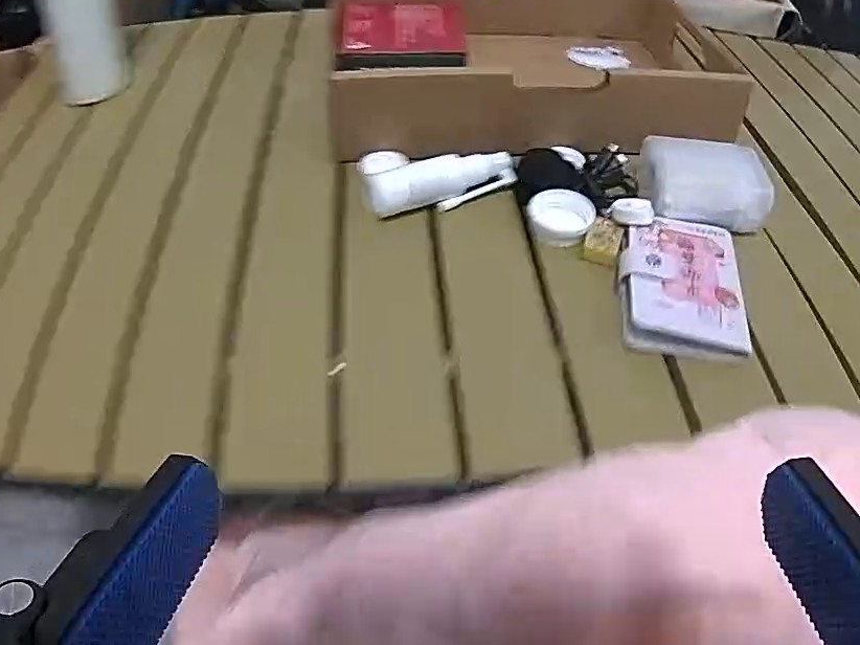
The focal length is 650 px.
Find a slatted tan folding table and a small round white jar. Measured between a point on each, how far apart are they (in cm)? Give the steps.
Slatted tan folding table: at (159, 280), depth ≈ 34.9 cm
Small round white jar: at (562, 217), depth ≈ 40.0 cm
Gap across the image ≈ 24.5 cm
Depth gap = 40.0 − 34.9 = 5.1 cm
Straight-line distance = √(gap across the image² + depth gap²) = √(24.5² + 5.1²) = 25.0 cm
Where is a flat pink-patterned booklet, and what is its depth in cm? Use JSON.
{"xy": [687, 290], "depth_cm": 35.8}
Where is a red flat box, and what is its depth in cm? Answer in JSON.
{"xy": [405, 28], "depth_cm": 51.7}
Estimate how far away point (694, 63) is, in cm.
53.4
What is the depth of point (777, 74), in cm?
63.7
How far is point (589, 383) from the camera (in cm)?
32.8
